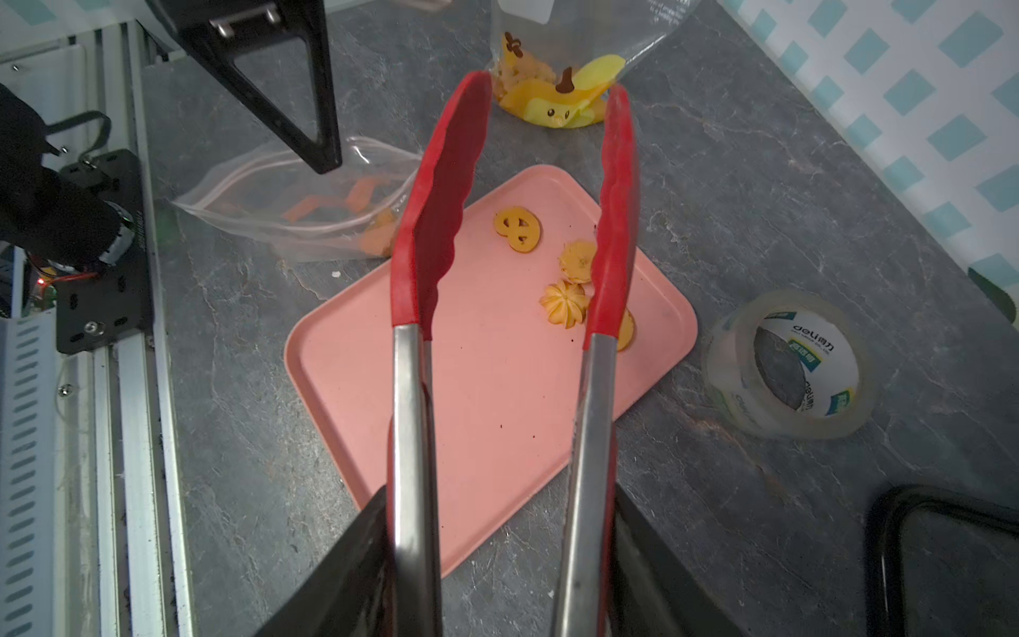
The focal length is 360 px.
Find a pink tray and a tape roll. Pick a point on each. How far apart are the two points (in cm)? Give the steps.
Pink tray: pixel (504, 359), depth ≈ 30.5 cm
Tape roll: pixel (794, 315), depth ≈ 28.4 cm
Offset in the image plane ≈ 23.4 cm
Depth offset = 30.5 - 28.4 = 2.1 cm
Straight-line distance = √(offset in the image plane² + depth offset²) = √(23.4² + 2.1²) = 23.5 cm
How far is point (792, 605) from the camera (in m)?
0.252
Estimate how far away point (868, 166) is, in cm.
37.6
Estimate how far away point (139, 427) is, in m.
0.289
